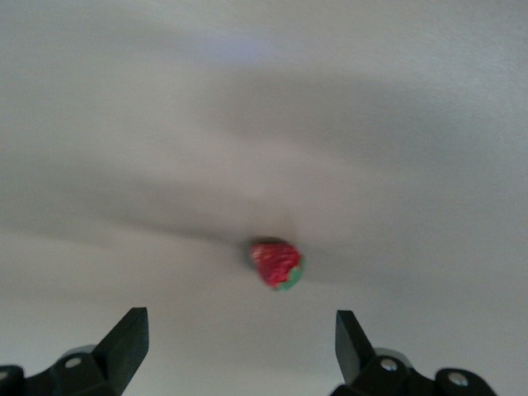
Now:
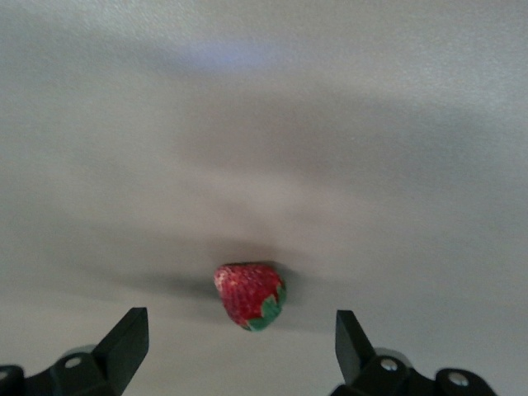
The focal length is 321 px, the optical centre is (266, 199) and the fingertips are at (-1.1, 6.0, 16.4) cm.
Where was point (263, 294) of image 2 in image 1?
[290, 266]
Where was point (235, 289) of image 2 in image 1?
[268, 261]
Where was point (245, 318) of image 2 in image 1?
[274, 281]
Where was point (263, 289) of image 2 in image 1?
[290, 262]
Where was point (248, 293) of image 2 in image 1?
[278, 264]
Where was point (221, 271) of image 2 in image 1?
[258, 246]
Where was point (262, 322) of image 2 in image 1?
[287, 285]
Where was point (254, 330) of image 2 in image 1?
[280, 290]
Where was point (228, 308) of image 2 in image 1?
[260, 273]
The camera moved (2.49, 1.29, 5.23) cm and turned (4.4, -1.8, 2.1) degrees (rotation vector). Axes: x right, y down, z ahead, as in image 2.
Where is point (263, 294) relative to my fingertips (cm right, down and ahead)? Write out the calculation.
Same point in image 1: (290, 266)
Lens distortion: small
Without the rotation = (290, 266) rotated by (-4.4, 1.8, -2.1) degrees = (304, 291)
Parallax in x = 304 − 263 = 41 px
Pixels from centre = 304 − 266 = 38 px
Depth = (focal length × move right − pixels from centre × move ahead) ÷ parallax = (321 × 2.49 − 38 × 5.23) ÷ 41 = (799.29 − 198.74) ÷ 41 = 600.55 ÷ 41 = 14.6 cm
Right of the camera = (x − centre x) × depth ÷ focal length = (263 − 266) × 14.6 ÷ 321 = -0.1 cm
Down from the camera = (y − centre y) × depth ÷ focal length = (294 − 199) × 14.6 ÷ 321 = 4.3 cm
From the fingertips = (right, down, depth) − fingertips = (-0.1, 4.3, 14.6) − (-1.1, 6.0, 16.4) = (1.0, -1.7, -1.8) cm
Is that point where the fingertips would close? maybe
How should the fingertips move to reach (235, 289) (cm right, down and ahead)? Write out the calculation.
Same point in image 1: (268, 261)
Lens distortion: small
Without the rotation = (268, 261) rotated by (-4.4, 1.8, -2.1) degrees = (281, 287)
Parallax in x = 281 − 235 = 46 px
Pixels from centre = 281 − 266 = 15 px
Depth = (focal length × move right − pixels from centre × move ahead) ÷ parallax = (321 × 2.49 − 15 × 5.23) ÷ 46 = (799.29 − 78.45) ÷ 46 = 720.84 ÷ 46 = 15.7 cm
Right of the camera = (x − centre x) × depth ÷ focal length = (235 − 266) × 15.7 ÷ 321 = -1.5 cm
Down from the camera = (y − centre y) × depth ÷ focal length = (289 − 199) × 15.7 ÷ 321 = 4.4 cm
From the fingertips = (right, down, depth) − fingertips = (-1.5, 4.4, 15.7) − (-1.1, 6.0, 16.4) = (-0.4, -1.6, -0.7) cm
Is that point where the fingertips would close? maybe
